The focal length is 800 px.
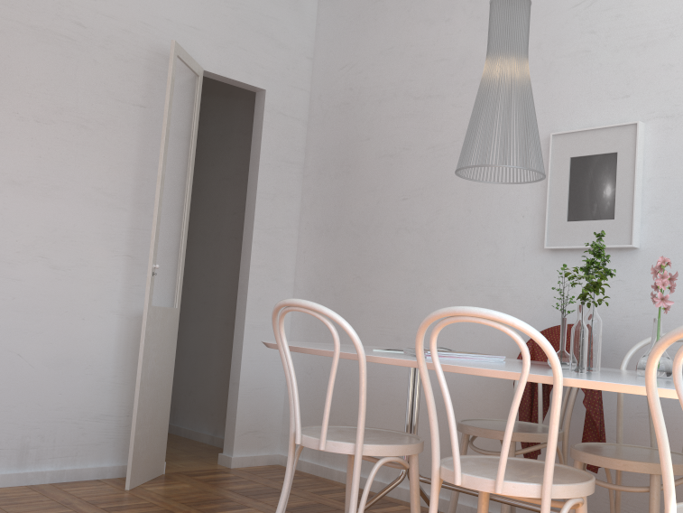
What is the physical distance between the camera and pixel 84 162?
403 cm

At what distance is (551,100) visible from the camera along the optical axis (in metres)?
3.63

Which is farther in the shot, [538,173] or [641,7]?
[641,7]

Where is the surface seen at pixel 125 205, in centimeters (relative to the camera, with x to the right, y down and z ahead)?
(-111, -26, 418)

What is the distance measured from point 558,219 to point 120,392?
2.34m

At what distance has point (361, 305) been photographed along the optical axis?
4.43m

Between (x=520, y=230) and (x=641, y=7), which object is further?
(x=520, y=230)

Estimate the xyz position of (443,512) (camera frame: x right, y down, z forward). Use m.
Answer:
(0.49, 1.22, 3.81)

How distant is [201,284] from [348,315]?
1.56 m

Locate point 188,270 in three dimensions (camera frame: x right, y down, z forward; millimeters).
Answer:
(-1103, 100, 5830)

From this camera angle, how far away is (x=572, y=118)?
3.53 meters

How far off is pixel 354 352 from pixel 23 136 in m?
2.24

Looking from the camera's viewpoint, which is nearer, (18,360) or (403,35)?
(18,360)

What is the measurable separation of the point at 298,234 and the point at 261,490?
5.20 feet

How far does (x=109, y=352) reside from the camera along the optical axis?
411 centimetres

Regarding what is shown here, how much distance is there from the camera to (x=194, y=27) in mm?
4452

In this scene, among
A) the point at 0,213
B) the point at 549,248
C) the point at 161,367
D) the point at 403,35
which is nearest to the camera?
the point at 549,248

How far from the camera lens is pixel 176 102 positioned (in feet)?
13.5

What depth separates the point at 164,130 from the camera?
3.99m

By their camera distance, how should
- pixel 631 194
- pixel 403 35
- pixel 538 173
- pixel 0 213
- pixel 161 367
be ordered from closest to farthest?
1. pixel 538 173
2. pixel 631 194
3. pixel 0 213
4. pixel 161 367
5. pixel 403 35

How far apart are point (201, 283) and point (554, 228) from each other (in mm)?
2926

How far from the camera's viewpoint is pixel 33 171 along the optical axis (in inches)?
152

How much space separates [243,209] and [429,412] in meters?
3.53
